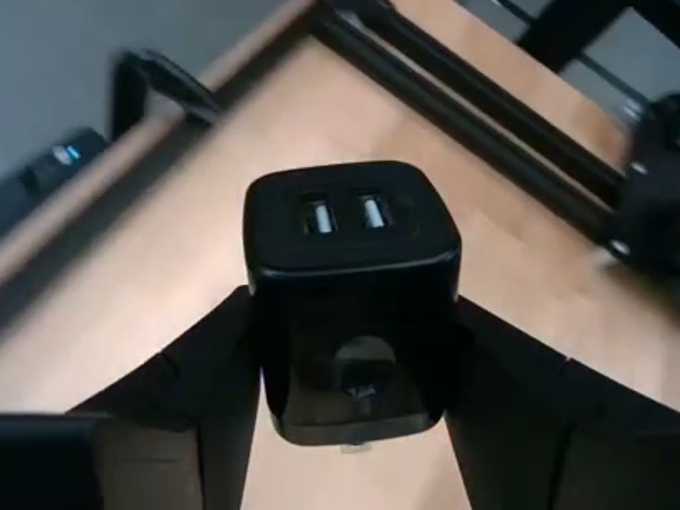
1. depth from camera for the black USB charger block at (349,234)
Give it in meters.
0.084 m
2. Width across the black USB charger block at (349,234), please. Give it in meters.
0.032 m
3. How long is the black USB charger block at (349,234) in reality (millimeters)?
50 mm
